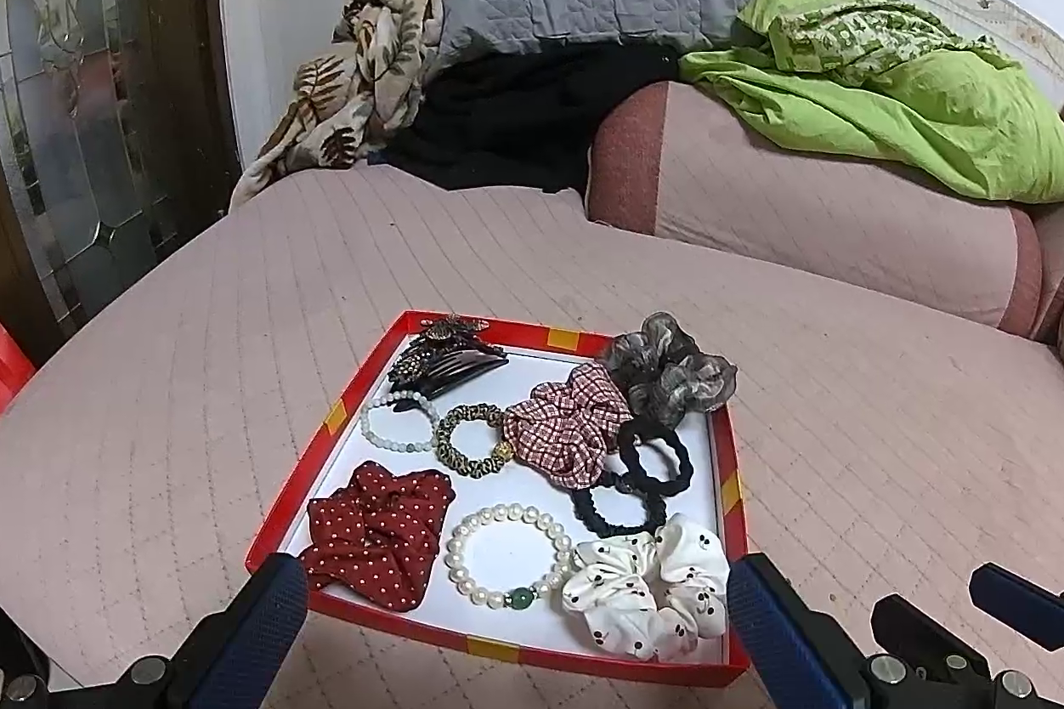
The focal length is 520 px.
**Estimate the camera's range to the pink patterned scrunchie.
Options: 0.327m | 0.609m**
0.327m

**Planning a pinch grasp on the pink patterned scrunchie: how wide is it?
Options: 0.043m | 0.082m | 0.298m | 0.156m**
0.082m

